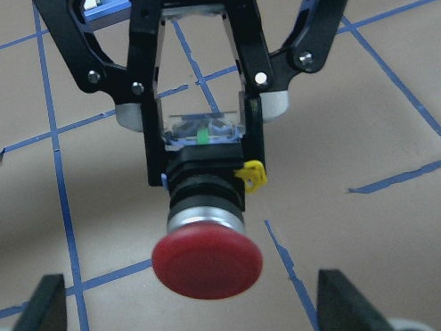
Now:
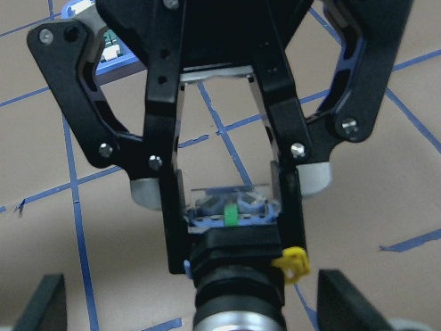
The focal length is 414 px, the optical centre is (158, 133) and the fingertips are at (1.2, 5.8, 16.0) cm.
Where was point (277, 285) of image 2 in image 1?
[238, 191]
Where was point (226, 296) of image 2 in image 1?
[195, 196]
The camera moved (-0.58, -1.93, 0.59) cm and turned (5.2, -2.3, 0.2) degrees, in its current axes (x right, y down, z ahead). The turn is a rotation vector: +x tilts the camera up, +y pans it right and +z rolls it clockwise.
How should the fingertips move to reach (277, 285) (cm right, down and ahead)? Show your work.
Match in image 1: (238, 191)
Lens distortion: small
Corrected for the turn = (238, 191) rotated by (-5.2, 2.3, -0.2) degrees = (257, 230)
Disparity in y = 230 - 285 = -55 px
Pixels from centre = 230 - 133 = 97 px
Depth = (focal length * move down - pixels from centre * move ahead) / disparity = (414 * (-1.93) - 97 * 0.59) / (-55) = (-799.02 - 57.23) / (-55) = -856.25 / (-55) = 15.6 cm
Right of the camera = (x - centre x) * depth / focal length = (277 - 158) * 15.6 / 414 = 4.5 cm
Down from the camera = (y - centre y) * depth / focal length = (285 - 133) * 15.6 / 414 = 5.7 cm
Offset = (right, down, depth) - fingertips = (4.5, 5.7, 15.6) - (1.2, 5.8, 16.0) = (3.3, -0.1, -0.4) cm
Between the fingers? maybe
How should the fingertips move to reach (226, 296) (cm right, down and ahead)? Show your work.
Match in image 1: (195, 196)
Lens distortion: small
Corrected for the turn = (195, 196) rotated by (-5.2, 2.3, -0.2) degrees = (213, 235)
Disparity in y = 235 - 296 = -61 px
Pixels from centre = 235 - 133 = 102 px
Depth = (focal length * move down - pixels from centre * move ahead) / disparity = (414 * (-1.93) - 102 * 0.59) / (-61) = (-799.02 - 60.18) / (-61) = -859.2 / (-61) = 14.1 cm
Right of the camera = (x - centre x) * depth / focal length = (226 - 158) * 14.1 / 414 = 2.3 cm
Down from the camera = (y - centre y) * depth / focal length = (296 - 133) * 14.1 / 414 = 5.6 cm
Offset = (right, down, depth) - fingertips = (2.3, 5.6, 14.1) - (1.2, 5.8, 16.0) = (1.1, -0.2, -1.9) cm
Between the fingers? yes
